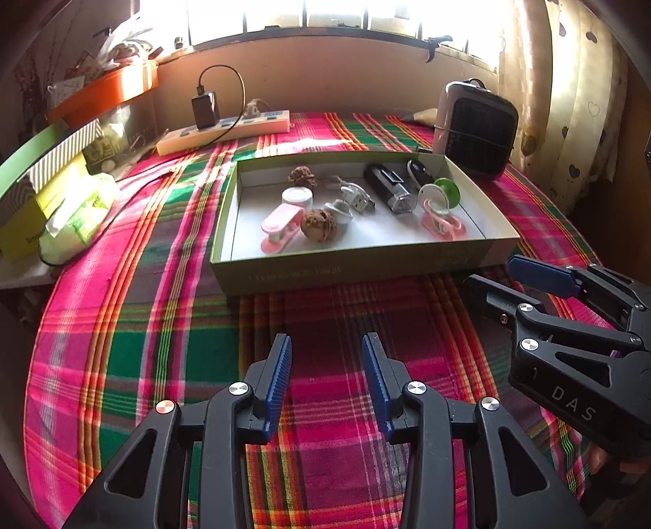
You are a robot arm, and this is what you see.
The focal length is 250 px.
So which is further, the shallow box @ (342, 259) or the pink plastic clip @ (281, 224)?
The pink plastic clip
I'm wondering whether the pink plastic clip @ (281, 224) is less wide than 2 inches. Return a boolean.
True
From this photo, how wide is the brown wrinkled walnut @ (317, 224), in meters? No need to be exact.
0.03 meters
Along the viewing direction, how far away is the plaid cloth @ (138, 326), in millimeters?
148 millimeters
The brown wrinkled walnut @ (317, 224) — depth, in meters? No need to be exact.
0.18 meters
